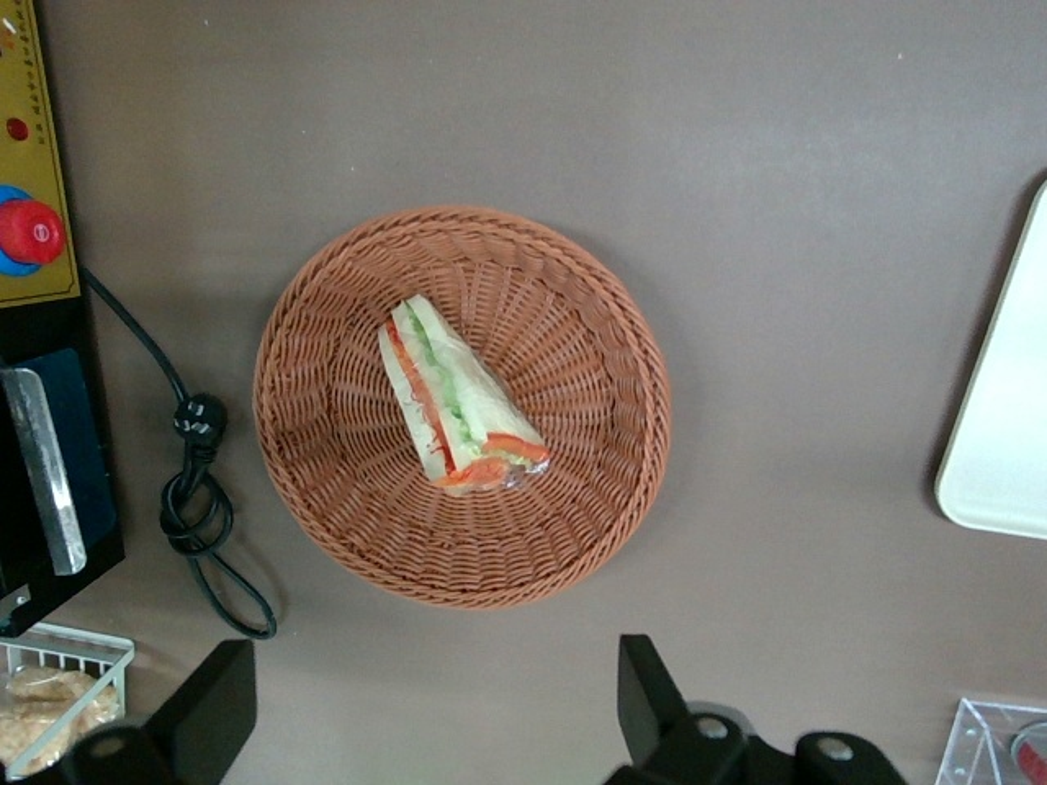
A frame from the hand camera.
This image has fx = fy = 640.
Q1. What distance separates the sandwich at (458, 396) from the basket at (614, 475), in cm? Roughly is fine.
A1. 13 cm or so.

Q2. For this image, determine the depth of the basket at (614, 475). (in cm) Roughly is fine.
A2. Close to 46 cm.

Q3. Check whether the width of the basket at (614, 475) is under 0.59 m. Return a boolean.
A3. True

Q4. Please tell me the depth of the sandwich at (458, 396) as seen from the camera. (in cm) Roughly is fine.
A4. Around 42 cm.

